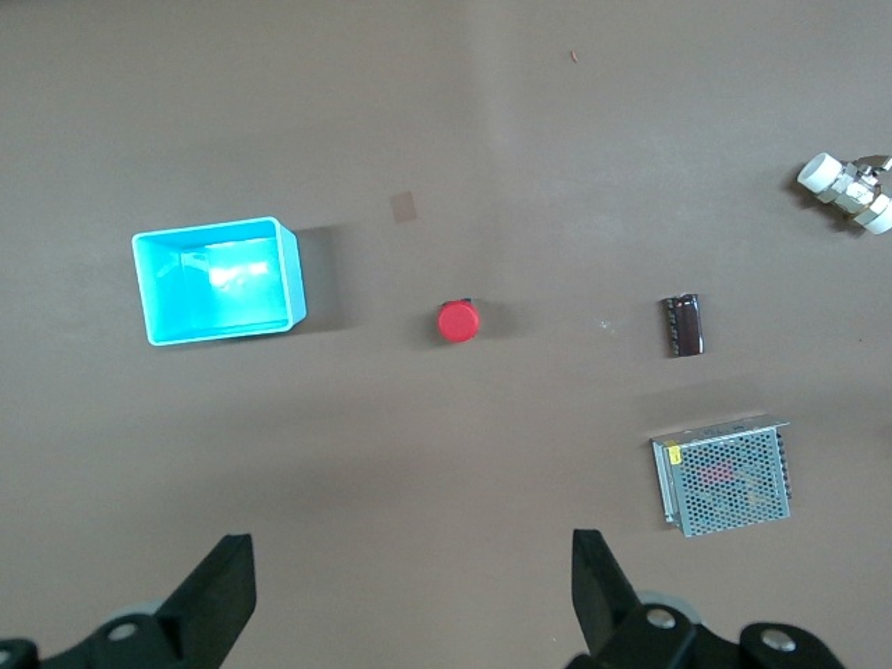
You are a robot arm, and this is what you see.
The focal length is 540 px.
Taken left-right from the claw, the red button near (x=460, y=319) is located 1.9cm right.
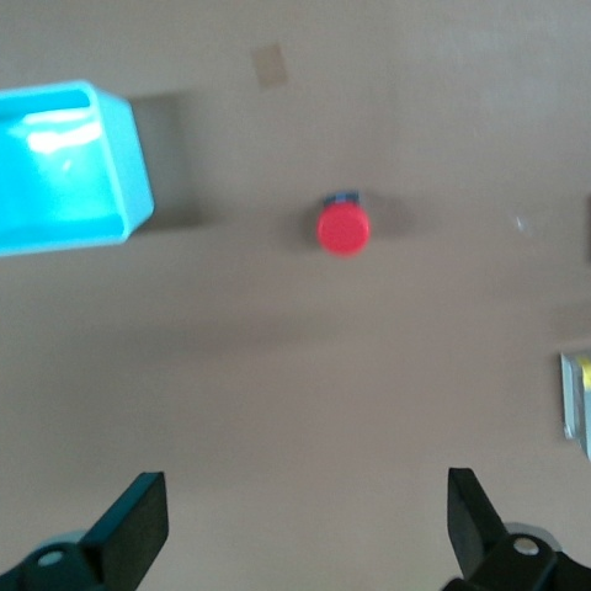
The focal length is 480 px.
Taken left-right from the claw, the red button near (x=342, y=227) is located 1.2cm right.
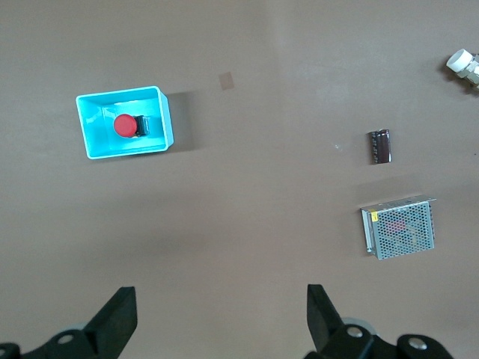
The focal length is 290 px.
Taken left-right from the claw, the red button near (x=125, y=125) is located 18.7cm left.
